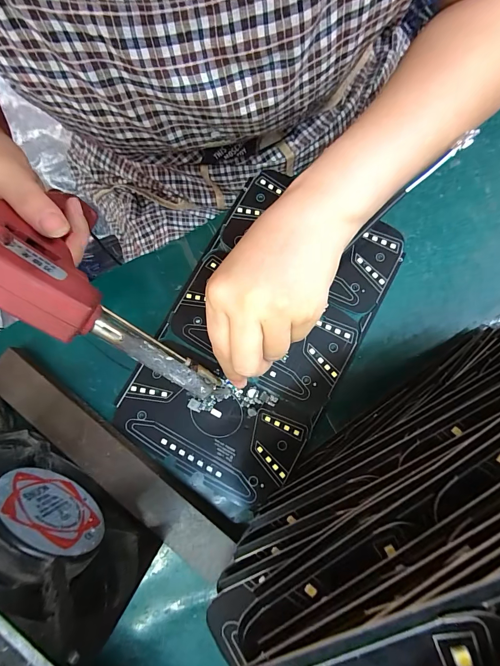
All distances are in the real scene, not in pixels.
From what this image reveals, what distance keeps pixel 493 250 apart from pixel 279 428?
215 millimetres

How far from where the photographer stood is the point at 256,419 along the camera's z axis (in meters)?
0.232

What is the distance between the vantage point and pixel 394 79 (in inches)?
8.58

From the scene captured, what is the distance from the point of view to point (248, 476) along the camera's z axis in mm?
224

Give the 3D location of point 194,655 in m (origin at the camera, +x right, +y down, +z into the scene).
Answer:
(-0.037, 0.214, 0.208)

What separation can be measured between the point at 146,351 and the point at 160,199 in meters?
0.251

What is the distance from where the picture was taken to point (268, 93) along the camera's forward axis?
20.1cm

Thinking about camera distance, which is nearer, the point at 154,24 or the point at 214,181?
the point at 154,24

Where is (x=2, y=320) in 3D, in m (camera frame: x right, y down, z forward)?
(-0.436, -0.021, 0.565)

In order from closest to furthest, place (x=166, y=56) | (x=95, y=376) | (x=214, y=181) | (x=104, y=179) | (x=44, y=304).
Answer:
1. (x=44, y=304)
2. (x=166, y=56)
3. (x=95, y=376)
4. (x=214, y=181)
5. (x=104, y=179)

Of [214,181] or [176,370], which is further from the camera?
[214,181]

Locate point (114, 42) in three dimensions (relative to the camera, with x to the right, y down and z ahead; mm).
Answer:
(-70, -149, 169)

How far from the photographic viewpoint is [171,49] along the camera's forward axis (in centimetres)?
18.1

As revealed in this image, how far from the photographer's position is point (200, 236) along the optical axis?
0.256 meters

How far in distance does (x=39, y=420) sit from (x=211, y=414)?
0.383 ft

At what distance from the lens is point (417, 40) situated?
219 millimetres

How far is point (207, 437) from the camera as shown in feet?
0.754

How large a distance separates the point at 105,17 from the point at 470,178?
0.268 m

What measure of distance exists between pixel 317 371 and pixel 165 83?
202 millimetres

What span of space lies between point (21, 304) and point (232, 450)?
0.510 ft

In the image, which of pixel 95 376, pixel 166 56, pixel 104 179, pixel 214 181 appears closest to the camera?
pixel 166 56

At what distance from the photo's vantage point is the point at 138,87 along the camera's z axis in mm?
194

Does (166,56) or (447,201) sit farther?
(447,201)
